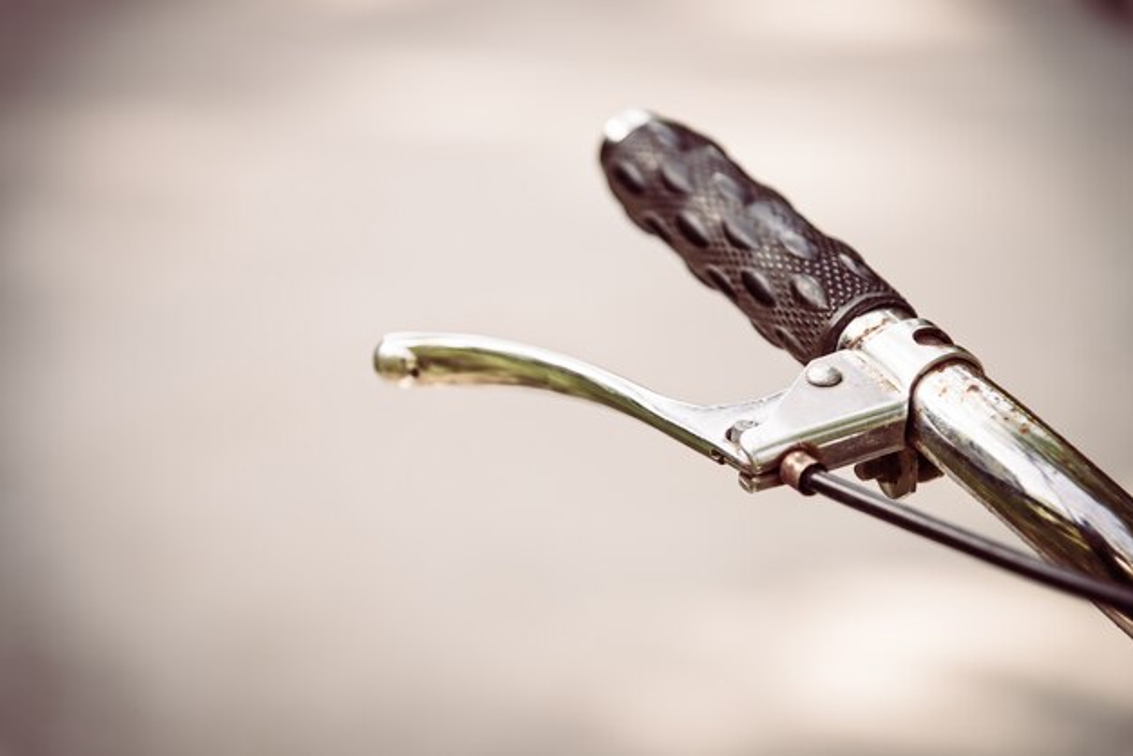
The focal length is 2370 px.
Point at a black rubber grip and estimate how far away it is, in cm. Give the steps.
Pixel: (742, 237)
Edges: (609, 140), (913, 313)
Span in pixels = √((913 − 609)² + (313 − 140)²) = 350 px
True span ≈ 10.0 cm
Depth = focal length × true span ÷ span in pixels = 2370 × 10.0 ÷ 350 = 67.7 cm
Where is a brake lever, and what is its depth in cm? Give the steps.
Pixel: (728, 434)
Edges: (375, 364), (907, 418)
Span in pixels = √((907 − 375)² + (418 − 364)²) = 535 px
True span ≈ 13.4 cm
Depth = focal length × true span ÷ span in pixels = 2370 × 13.4 ÷ 535 = 59.4 cm
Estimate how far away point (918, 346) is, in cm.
60.4
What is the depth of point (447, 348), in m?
0.621
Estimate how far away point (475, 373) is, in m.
0.621
